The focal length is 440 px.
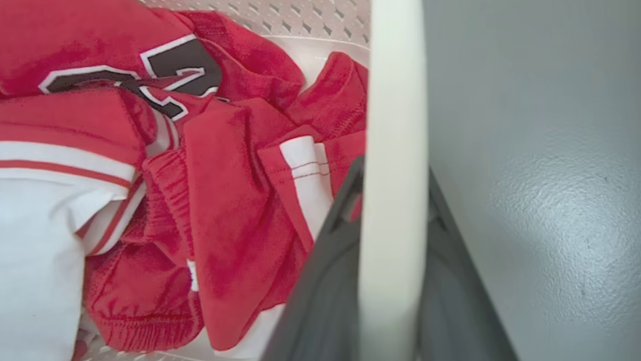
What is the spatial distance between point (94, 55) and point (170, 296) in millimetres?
120

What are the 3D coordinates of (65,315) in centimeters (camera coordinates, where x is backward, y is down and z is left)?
(-22.3, 6.2, 11.8)

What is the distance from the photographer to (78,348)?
24.5cm

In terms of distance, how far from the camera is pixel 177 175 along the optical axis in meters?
0.21

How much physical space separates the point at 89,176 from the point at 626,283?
0.843 ft

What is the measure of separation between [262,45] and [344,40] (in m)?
0.04

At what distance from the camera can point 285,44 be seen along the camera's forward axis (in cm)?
23.6

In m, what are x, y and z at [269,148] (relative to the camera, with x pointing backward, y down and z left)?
(-0.208, -0.015, 0.023)

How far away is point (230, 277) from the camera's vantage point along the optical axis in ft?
0.69

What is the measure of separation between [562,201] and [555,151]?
2.5 centimetres

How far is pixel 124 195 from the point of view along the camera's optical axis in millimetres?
207

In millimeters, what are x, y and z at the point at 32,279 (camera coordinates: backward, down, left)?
(-213, 43, 127)

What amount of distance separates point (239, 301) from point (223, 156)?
6.8 cm

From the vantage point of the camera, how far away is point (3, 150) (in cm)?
19.7

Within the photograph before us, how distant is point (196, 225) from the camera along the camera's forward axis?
20.1 cm

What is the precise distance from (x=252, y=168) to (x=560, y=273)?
161 mm

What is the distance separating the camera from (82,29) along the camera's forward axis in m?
0.19

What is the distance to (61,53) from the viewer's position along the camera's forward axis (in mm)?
197
